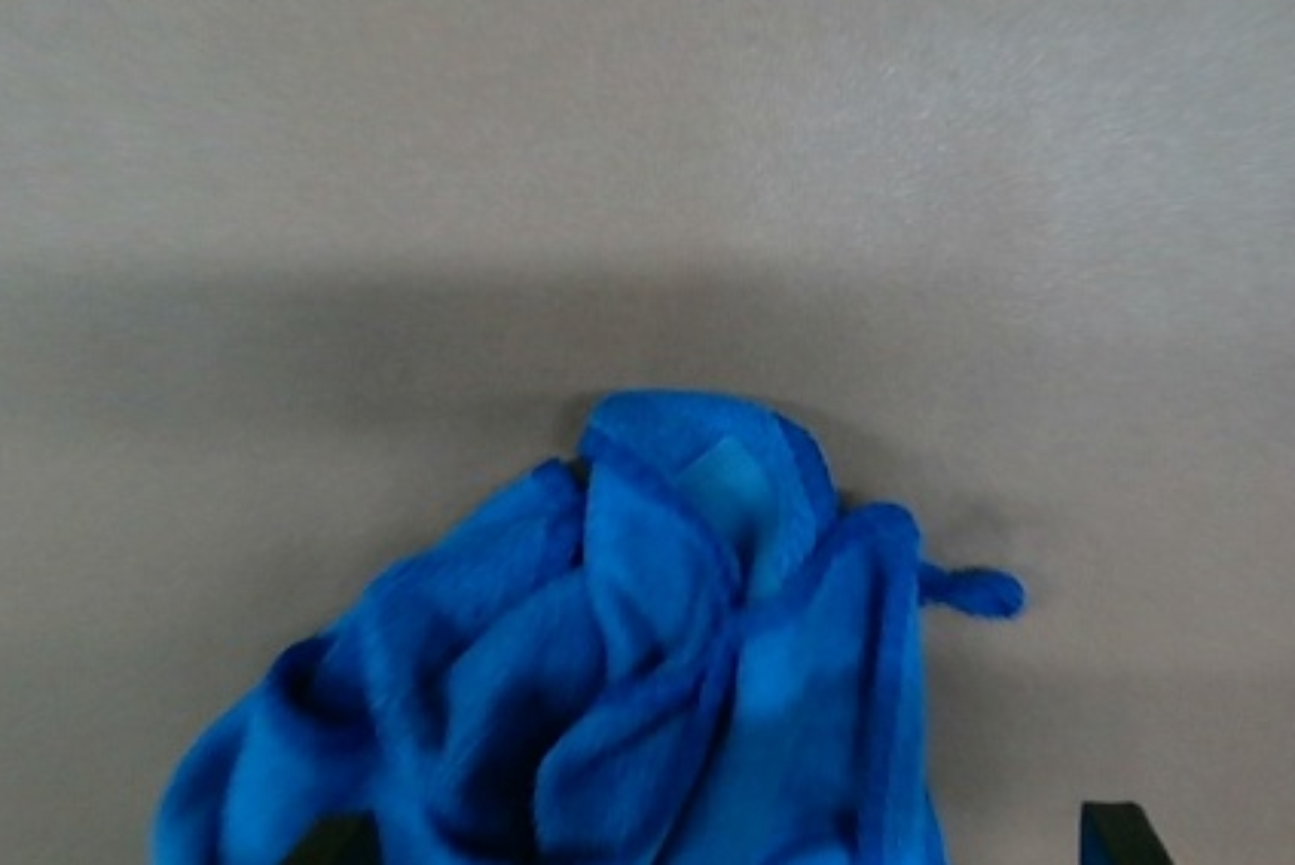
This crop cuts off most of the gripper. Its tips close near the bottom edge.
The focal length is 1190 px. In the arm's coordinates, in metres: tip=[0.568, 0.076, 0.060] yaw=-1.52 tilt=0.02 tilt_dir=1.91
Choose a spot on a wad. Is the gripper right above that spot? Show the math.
Wad: pixel (594, 796)
Where the gripper would land: (738, 790)
Error right in the picture ≈ -0.021 m
Error up in the picture ≈ 0.000 m
Picture right, in the arm's axes = (cos(yaw), sin(yaw)) = (cos(-1.52), sin(-1.52)) = (0.051, -0.999)
Picture up, in the arm's axes = (-sin(yaw), cos(yaw)) = (0.999, 0.051)
Move = error right × picture right + error up × picture up = -0.021 × (0.051, -0.999) + 0.000 × (0.999, 0.051) = (-0.001, 0.021) m
Goal = tip + move = (0.568, 0.076) + (-0.001, 0.021) = (0.567, 0.097) m
Distance to move = √((-0.001)² + 0.021²) = 0.021 m
Lined up (within 0.02 m)? 0.021 ≥ 0.02, so no
